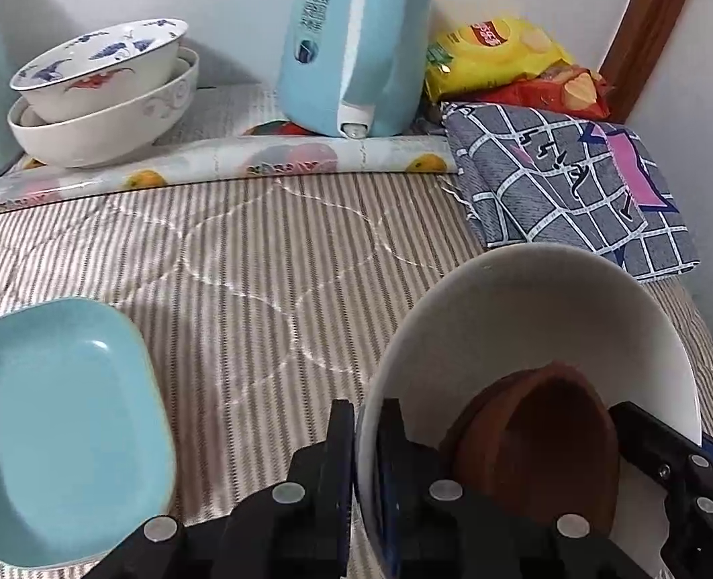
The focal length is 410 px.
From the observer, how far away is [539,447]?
12.4cm

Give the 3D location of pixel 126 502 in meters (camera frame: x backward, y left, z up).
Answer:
(-0.173, 0.123, -0.111)

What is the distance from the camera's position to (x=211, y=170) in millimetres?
316

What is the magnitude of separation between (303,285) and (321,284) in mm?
13

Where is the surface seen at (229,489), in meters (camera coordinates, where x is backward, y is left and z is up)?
(-0.197, 0.069, -0.107)

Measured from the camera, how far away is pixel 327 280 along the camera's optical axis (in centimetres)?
28.8

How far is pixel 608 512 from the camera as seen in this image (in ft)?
0.338

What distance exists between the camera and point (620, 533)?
10.9 centimetres

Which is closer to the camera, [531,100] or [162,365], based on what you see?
[162,365]

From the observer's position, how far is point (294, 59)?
0.333 metres

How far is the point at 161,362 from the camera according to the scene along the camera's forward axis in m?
0.233

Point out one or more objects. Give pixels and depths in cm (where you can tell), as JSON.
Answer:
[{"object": "folded checked cloth", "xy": [571, 176], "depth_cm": 34.1}, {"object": "blue kettle", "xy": [356, 35]}, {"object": "large white bowl", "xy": [544, 310], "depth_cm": 13.2}, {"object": "small brown dish", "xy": [544, 445], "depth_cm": 12.3}, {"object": "light blue rectangular dish", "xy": [48, 431], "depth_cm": 17.9}, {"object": "rolled fruit-print mat", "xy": [168, 170], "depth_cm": 30.7}]

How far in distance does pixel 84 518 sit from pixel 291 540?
0.179 m

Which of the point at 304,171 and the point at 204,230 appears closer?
the point at 204,230

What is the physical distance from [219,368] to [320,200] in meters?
0.164

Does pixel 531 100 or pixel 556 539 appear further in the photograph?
pixel 531 100

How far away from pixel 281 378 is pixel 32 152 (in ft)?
0.964

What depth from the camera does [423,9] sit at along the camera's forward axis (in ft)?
1.010
